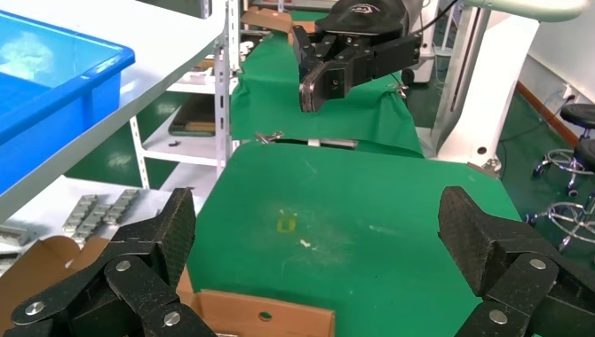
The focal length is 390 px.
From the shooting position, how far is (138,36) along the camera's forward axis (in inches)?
24.70

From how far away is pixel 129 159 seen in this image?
213.3 cm

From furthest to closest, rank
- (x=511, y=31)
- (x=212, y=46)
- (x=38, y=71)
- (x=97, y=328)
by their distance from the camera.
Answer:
(x=511, y=31) → (x=212, y=46) → (x=38, y=71) → (x=97, y=328)

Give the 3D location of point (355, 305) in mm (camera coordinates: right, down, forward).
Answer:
(84, 198, 556)

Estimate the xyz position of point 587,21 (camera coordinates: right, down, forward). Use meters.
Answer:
(2.059, -1.045, 2.775)

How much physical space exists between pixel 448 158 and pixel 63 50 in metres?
1.92

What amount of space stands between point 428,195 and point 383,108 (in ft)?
2.13

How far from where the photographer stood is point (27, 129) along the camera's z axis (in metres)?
0.29

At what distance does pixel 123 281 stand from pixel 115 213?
0.82 metres

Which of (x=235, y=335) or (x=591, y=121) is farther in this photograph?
(x=591, y=121)

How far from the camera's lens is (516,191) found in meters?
2.26

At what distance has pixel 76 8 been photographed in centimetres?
65.8

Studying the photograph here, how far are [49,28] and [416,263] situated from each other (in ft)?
1.94

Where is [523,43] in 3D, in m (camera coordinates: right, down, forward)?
(0.952, -0.526, 1.642)

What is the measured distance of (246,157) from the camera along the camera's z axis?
86.8 cm

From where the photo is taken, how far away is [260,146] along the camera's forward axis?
91.1cm

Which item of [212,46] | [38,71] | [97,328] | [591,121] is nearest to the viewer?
[97,328]

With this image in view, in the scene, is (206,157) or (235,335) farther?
(206,157)

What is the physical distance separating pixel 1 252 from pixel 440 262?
76.5cm

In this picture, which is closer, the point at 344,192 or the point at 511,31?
the point at 344,192

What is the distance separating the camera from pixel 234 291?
1.841 ft

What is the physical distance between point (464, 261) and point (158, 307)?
10.4 cm

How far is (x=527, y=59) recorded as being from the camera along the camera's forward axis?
11.449 feet
